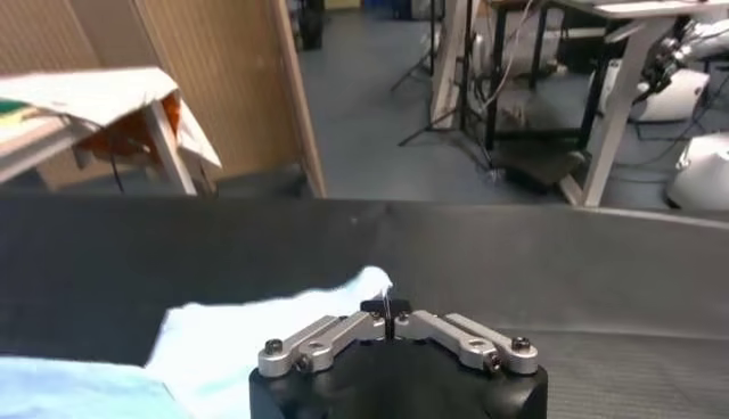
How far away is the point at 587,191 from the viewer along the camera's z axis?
57.15 inches

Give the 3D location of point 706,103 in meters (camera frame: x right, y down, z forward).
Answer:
(2.076, -0.689, 2.267)

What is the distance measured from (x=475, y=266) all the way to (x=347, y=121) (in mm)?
2475

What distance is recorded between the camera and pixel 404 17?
17.661 feet

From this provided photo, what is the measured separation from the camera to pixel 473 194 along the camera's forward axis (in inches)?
70.19

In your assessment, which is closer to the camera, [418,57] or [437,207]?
[437,207]

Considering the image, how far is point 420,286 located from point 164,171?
103.9 centimetres

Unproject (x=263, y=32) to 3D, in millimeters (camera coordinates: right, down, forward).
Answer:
(-438, -782, 1588)

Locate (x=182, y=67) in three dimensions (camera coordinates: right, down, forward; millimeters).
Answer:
(-764, -617, 1548)

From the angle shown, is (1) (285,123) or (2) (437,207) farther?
(1) (285,123)

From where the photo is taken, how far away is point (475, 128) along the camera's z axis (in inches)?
87.23

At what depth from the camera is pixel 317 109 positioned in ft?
9.480

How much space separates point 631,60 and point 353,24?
196.93 inches

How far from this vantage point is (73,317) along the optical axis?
11.23 inches

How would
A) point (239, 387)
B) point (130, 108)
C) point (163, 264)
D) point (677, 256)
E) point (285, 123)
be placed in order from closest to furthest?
point (239, 387) → point (677, 256) → point (163, 264) → point (130, 108) → point (285, 123)

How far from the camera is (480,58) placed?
2189 mm

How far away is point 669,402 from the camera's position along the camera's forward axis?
0.195m

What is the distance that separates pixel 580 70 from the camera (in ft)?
9.991

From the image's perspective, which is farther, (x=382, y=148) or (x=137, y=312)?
(x=382, y=148)

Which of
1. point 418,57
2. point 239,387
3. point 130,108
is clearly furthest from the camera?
point 418,57

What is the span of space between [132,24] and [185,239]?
1.551m

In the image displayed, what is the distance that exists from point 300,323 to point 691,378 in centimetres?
23.3

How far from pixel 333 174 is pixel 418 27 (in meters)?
3.655
